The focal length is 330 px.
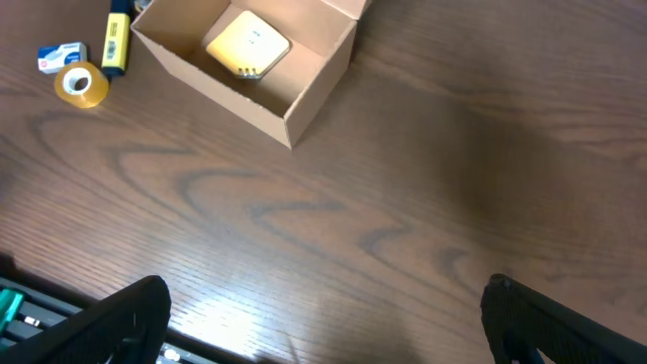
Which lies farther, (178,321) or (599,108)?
(599,108)

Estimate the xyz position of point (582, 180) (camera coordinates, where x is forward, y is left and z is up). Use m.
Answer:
(0.414, -0.335, 0.000)

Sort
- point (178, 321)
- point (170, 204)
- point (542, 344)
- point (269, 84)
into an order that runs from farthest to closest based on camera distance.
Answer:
point (269, 84) > point (170, 204) > point (178, 321) > point (542, 344)

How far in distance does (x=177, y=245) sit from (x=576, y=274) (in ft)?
1.58

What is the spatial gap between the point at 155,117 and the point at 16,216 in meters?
0.20

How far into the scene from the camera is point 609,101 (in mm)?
435

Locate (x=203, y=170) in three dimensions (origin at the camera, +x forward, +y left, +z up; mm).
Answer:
(404, 144, 13)

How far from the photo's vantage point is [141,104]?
0.42 metres

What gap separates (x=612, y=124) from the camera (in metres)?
0.43

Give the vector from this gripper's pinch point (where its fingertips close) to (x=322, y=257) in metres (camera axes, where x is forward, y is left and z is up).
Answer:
(0.294, -0.003, -0.056)

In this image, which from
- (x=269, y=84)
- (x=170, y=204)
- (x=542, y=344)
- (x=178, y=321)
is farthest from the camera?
(x=269, y=84)

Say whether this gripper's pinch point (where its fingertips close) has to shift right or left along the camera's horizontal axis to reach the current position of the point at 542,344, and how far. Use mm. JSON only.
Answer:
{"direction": "right", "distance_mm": 47}

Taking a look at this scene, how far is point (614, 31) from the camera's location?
45.4 centimetres

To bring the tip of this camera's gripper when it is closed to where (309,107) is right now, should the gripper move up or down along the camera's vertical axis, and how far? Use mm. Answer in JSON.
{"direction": "up", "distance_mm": 116}

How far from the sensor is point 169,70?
0.41m

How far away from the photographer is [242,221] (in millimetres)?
394

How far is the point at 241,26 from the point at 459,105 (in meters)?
0.30

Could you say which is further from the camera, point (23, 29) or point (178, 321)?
point (23, 29)

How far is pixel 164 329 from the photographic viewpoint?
0.10 metres

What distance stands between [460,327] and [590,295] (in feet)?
0.54

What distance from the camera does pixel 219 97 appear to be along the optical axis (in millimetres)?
383

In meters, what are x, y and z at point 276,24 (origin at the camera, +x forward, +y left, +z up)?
(0.422, 0.057, 0.201)

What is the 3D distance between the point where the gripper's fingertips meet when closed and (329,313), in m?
0.31

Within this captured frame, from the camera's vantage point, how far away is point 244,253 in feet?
1.27

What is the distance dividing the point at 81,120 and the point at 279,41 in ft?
0.89

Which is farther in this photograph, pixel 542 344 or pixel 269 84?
pixel 269 84

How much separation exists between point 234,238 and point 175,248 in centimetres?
7.0
